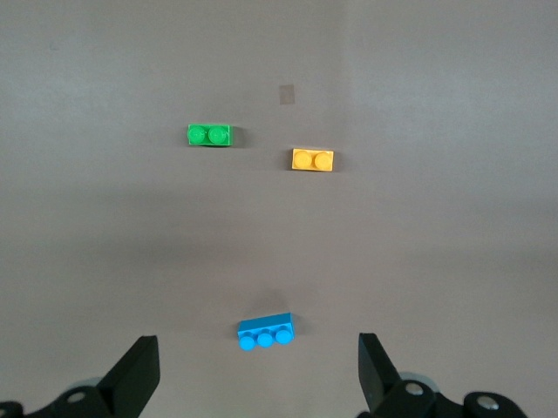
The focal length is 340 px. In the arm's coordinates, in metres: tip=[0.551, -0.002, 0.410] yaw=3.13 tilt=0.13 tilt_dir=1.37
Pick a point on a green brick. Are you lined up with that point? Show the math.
Green brick: pixel (214, 135)
Going straight down, the gripper lands at: (281, 196)
Gap right in the image ≈ -0.096 m
Gap up in the image ≈ 0.103 m
Image right, in the arm's axes = (cos(yaw), sin(yaw)) = (cos(3.13), sin(3.13)) = (-1.000, 0.012)
Image up, in the arm's axes = (-sin(yaw), cos(yaw)) = (-0.012, -1.000)
Move = gap right * image right + gap up * image up = -0.096 * (-1.000, 0.012) + 0.103 * (-0.012, -1.000) = (0.095, -0.104) m
New position = tip + move = (0.551, -0.002) + (0.095, -0.104) = (0.646, -0.106) m
Distance to move = sqrt(0.095^2 + (-0.104)^2) = 0.141 m
Lined up (within 0.02 m)? 0.141 >= 0.02, so no
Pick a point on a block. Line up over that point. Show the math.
Block: pixel (264, 331)
Going straight down, the gripper lands at: (281, 196)
Gap right in the image ≈ -0.033 m
Gap up in the image ≈ -0.230 m
Image right, in the arm's axes = (cos(yaw), sin(yaw)) = (cos(3.13), sin(3.13)) = (-1.000, 0.012)
Image up, in the arm's axes = (-sin(yaw), cos(yaw)) = (-0.012, -1.000)
Move = gap right * image right + gap up * image up = -0.033 * (-1.000, 0.012) + (-0.230) * (-0.012, -1.000) = (0.036, 0.230) m
New position = tip + move = (0.551, -0.002) + (0.036, 0.230) = (0.587, 0.228) m
Distance to move = sqrt(0.036^2 + 0.230^2) = 0.233 m
Lined up to begin with (within 0.02 m)? 0.233 >= 0.02, so no
